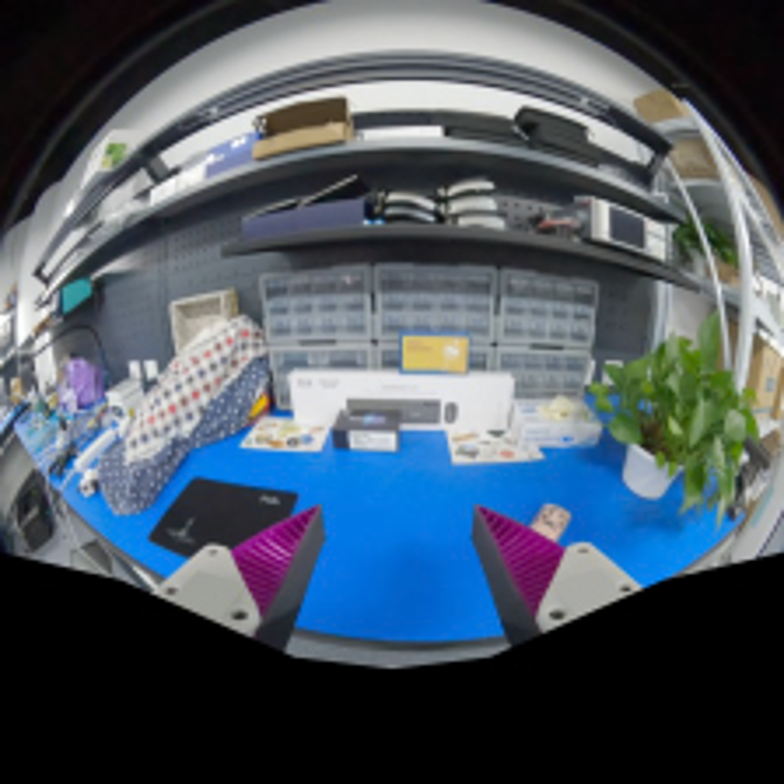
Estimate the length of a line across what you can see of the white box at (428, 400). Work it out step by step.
Physical size ≈ 53.1 cm
Edges: (292, 400), (509, 400)
Size in pixels = 509 - 292 = 217 px
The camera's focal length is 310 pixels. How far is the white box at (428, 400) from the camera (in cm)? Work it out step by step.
Depth = focal length * physical size / size in pixels = 310 * 53.1 / 217 = 75.9 cm
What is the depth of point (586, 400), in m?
0.88
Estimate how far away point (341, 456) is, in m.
0.65
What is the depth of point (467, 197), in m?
0.56
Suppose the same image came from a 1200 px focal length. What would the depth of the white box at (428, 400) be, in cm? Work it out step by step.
Depth = focal length * physical size / size in pixels = 1200 * 53.1 / 217 = 293.6 cm
